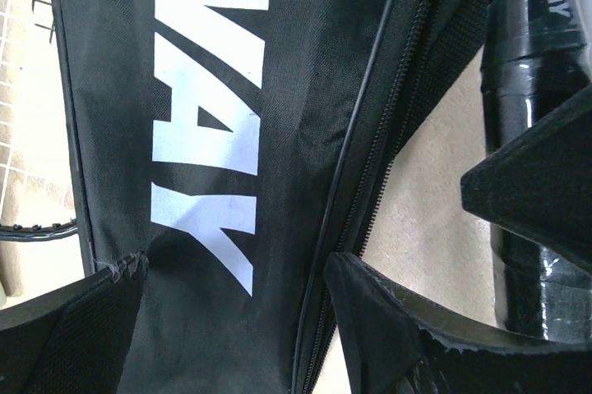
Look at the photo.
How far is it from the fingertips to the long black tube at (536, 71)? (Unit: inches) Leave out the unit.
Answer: 4.5
